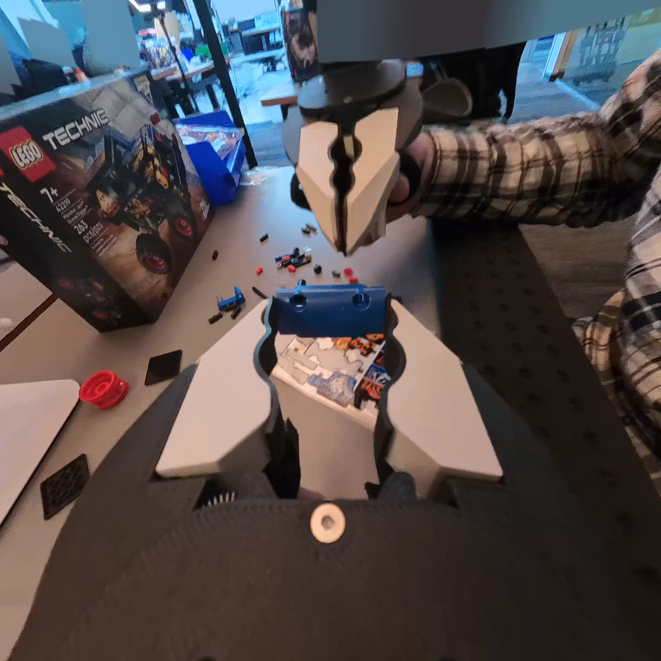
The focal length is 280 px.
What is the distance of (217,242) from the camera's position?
0.423 meters

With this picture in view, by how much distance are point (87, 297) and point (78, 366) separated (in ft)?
0.248

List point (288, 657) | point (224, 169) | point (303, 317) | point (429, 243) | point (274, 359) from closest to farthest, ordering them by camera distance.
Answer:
point (288, 657) < point (274, 359) < point (303, 317) < point (429, 243) < point (224, 169)

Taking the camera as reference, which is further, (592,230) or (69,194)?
(592,230)

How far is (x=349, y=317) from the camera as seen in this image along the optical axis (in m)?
0.143

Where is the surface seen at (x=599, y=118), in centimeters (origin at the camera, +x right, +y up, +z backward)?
(25.5, 20.0, -26.3)

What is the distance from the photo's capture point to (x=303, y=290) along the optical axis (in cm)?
14.2

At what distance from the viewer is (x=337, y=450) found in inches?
7.97

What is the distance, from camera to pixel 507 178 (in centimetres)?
27.0

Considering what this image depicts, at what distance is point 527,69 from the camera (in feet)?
11.254

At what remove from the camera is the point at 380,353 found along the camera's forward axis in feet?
0.818

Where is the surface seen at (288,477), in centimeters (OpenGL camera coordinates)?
(-2.6, -9.3, -17.4)

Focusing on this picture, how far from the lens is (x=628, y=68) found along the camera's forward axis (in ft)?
8.769

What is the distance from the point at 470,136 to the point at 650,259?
175 mm

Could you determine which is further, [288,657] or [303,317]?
[303,317]

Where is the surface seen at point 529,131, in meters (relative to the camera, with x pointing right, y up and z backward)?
(0.193, 0.193, -0.269)

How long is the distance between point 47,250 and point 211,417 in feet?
0.957

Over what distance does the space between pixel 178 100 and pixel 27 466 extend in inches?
124.29

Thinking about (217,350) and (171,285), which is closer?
(217,350)

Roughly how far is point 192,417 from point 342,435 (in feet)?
0.503

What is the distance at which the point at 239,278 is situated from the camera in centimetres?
35.4

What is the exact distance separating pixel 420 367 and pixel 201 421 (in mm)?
66

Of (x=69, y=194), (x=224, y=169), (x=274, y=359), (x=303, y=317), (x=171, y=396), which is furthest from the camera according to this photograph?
(x=224, y=169)
